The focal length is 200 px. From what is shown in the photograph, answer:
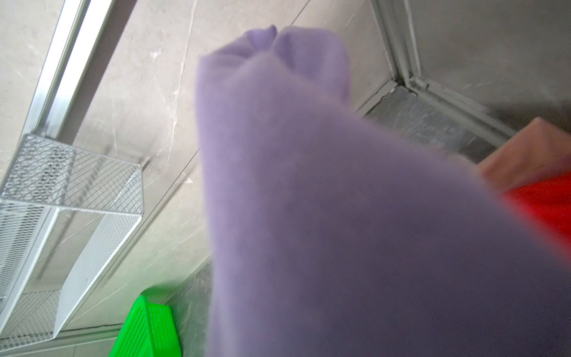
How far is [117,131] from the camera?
1.018ft

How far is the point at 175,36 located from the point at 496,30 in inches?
15.33

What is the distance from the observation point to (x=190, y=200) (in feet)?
1.52

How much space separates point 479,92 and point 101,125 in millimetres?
583

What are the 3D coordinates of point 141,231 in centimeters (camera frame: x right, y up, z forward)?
(-31.4, -11.7, 47.6)

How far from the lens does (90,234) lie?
0.43 m

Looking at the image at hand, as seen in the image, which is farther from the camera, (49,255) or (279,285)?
(49,255)

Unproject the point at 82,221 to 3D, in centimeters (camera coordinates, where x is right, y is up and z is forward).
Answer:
(-38.3, -8.1, 40.2)

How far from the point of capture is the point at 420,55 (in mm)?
366

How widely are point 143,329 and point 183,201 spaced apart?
41.9 centimetres

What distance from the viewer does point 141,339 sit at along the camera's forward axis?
58.8 cm

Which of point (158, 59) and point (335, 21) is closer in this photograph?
point (158, 59)

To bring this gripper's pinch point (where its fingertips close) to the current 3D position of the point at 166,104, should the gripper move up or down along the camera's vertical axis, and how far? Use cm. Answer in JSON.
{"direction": "up", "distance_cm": 15.8}

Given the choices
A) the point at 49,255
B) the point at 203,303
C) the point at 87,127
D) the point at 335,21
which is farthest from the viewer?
the point at 203,303

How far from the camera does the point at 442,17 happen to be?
0.912 feet

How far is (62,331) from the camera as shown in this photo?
2.172 ft

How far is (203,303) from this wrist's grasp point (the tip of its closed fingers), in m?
0.59

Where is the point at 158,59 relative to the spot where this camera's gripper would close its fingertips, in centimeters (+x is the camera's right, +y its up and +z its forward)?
(-15.3, 20.1, 17.5)

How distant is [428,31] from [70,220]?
710 mm

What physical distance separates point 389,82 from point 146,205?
1.870 feet

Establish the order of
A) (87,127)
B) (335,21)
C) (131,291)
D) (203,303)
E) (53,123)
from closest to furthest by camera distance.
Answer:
(53,123) → (87,127) → (335,21) → (203,303) → (131,291)

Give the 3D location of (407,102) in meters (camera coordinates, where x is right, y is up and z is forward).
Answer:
(0.250, 0.133, 0.372)

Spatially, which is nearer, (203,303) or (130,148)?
(130,148)

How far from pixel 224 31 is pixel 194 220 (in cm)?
39.9

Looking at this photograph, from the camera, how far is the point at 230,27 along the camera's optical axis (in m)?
0.27

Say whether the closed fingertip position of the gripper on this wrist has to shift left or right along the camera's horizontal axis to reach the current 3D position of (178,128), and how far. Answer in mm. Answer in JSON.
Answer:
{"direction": "left", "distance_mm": 161}

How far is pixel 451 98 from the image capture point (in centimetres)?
34.8
